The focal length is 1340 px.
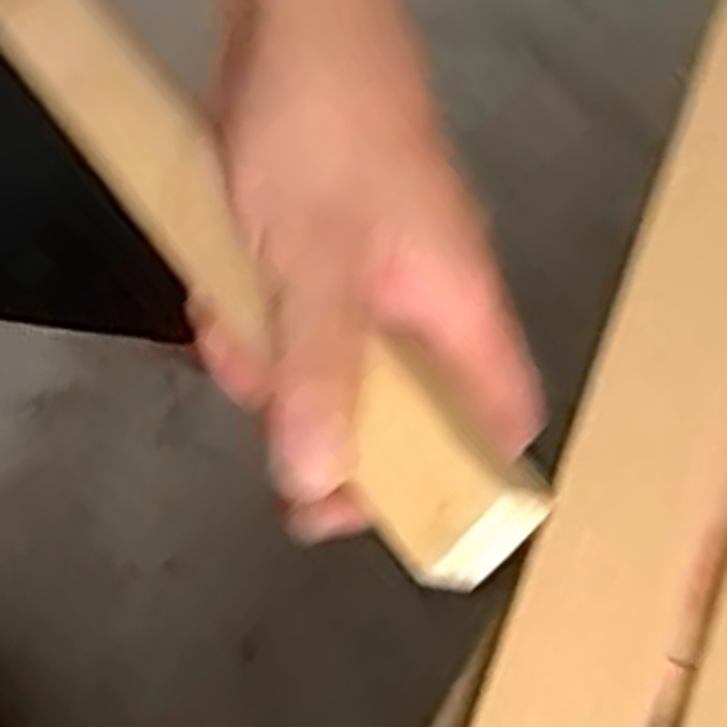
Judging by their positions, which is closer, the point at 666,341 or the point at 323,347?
the point at 323,347

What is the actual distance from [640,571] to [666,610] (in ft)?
0.05

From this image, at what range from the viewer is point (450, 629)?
133.1cm

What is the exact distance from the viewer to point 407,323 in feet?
1.14

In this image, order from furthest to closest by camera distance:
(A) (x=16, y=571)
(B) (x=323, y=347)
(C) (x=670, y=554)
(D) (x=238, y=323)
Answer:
1. (A) (x=16, y=571)
2. (C) (x=670, y=554)
3. (D) (x=238, y=323)
4. (B) (x=323, y=347)

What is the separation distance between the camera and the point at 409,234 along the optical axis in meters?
0.34

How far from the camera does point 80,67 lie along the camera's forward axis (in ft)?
1.29

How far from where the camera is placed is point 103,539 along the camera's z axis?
125.3 cm

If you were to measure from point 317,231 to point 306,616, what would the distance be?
1.06 m

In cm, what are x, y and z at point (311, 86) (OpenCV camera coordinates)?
(-1.2, -6.6, 32.7)

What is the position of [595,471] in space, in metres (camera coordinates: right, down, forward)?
(0.074, 0.034, 0.421)

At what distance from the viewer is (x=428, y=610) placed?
134.1 cm

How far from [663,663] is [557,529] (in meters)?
0.05

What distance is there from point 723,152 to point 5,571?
0.98 metres

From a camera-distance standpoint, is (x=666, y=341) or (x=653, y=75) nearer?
(x=666, y=341)

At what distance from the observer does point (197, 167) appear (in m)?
0.37

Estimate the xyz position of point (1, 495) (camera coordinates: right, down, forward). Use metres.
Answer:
(-0.336, 0.123, 1.278)

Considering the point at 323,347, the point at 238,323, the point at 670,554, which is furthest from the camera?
the point at 670,554

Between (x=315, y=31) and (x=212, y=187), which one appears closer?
(x=315, y=31)

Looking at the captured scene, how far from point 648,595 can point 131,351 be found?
3.059ft

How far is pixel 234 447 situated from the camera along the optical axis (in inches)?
49.86

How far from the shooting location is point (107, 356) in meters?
1.29

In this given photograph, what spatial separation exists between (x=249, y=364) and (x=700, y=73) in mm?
207
